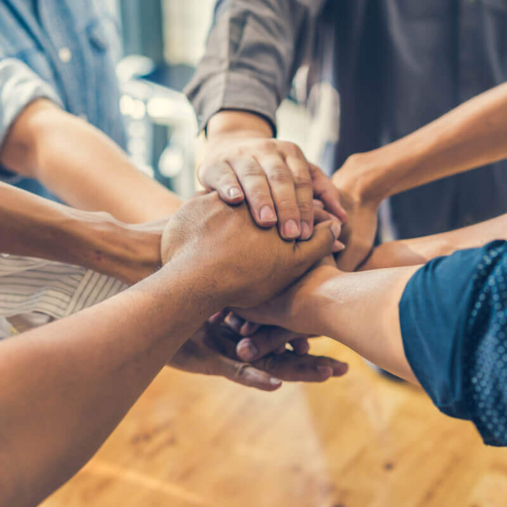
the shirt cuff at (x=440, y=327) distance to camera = 59.2 centimetres
